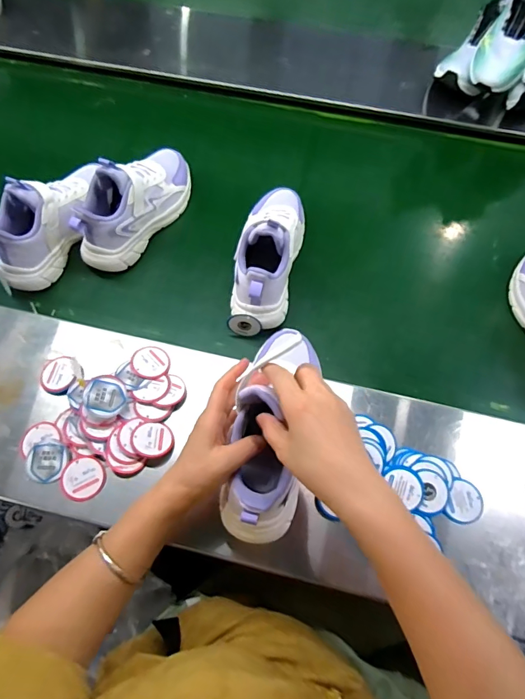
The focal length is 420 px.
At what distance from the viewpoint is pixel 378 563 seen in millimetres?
303

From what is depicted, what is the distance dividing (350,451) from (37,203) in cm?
52.9

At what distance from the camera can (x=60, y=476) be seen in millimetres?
480

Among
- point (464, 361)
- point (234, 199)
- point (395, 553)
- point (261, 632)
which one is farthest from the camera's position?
point (234, 199)

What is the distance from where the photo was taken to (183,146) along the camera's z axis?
0.763 metres

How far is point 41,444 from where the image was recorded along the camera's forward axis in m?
0.492

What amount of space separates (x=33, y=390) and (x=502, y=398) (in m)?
0.626

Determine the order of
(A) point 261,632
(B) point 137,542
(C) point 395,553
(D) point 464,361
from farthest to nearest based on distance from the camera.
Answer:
(D) point 464,361, (A) point 261,632, (B) point 137,542, (C) point 395,553

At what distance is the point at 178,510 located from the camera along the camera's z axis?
39.3 cm

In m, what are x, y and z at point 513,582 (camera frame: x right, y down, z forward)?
(0.259, 0.241, 0.430)

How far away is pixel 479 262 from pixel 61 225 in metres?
0.639

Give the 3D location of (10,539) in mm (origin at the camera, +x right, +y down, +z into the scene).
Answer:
(-420, 318, 696)

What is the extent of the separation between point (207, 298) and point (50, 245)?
237 millimetres

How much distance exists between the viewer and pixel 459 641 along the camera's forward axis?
278mm

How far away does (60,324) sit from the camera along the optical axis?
1.804 feet

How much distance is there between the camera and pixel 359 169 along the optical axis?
731 mm

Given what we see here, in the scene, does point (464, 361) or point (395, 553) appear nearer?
point (395, 553)

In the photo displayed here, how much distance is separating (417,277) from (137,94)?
63.9 centimetres

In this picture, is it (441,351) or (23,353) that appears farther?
(441,351)

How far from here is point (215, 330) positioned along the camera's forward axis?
1.983ft

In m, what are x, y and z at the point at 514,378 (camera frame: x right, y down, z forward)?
(0.353, 0.041, 0.584)

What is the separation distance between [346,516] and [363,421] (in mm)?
204

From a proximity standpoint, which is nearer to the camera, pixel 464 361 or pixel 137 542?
pixel 137 542
